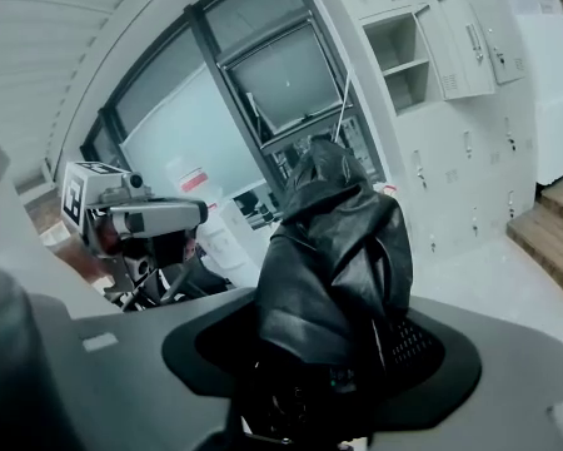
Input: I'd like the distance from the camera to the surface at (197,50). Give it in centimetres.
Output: 126.0 cm
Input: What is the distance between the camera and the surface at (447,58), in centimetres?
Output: 37.4 cm
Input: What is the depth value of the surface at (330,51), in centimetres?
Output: 98.5 cm
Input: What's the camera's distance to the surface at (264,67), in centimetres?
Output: 129.5 cm
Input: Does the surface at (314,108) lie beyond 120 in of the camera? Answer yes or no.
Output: no
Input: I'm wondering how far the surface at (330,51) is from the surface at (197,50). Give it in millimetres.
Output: 1214 mm
